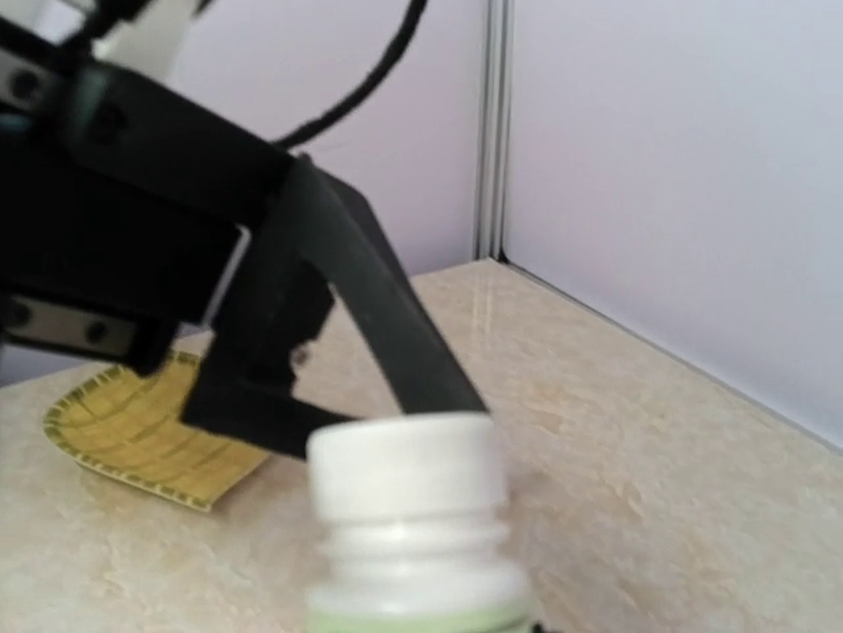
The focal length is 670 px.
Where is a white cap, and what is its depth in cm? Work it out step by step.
Position in the image: (414, 464)
Edges: (309, 477), (499, 457)
Size in pixels = sqrt((499 - 309)^2 + (477 - 457)^2) = 191 px
Real size ≈ 2.3 cm
Distance = focal length * real size / size in pixels = 670 * 2.3 / 191 = 8.1 cm
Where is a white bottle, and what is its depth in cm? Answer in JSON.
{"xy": [408, 491], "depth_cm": 7.4}
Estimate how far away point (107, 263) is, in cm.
13.4
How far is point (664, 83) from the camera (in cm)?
67.4
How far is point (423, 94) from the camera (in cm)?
84.8
